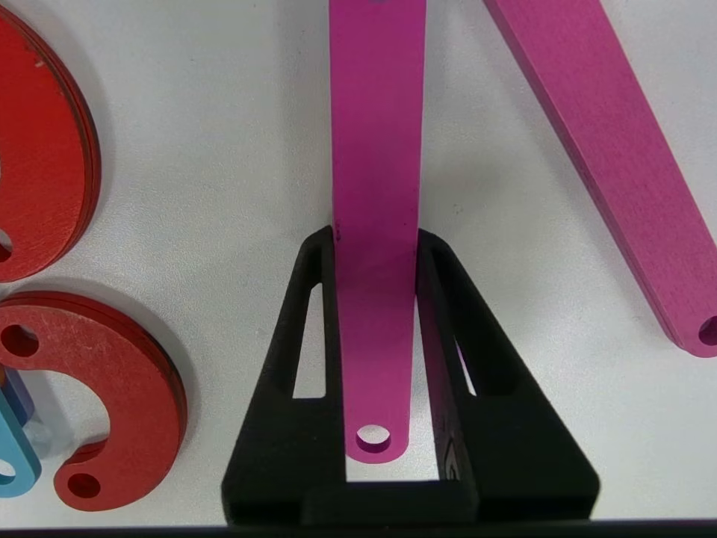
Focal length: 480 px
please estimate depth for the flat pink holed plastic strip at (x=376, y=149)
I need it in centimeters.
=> 10.3cm or so.
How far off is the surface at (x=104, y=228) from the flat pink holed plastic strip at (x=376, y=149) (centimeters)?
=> Looks like 7.4cm.
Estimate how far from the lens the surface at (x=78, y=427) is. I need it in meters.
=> Looks like 0.144m.
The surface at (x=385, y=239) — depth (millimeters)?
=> It's roughly 111mm from the lens.
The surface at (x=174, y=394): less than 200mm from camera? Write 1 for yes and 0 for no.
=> 1
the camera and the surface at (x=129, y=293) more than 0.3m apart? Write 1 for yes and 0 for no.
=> 0
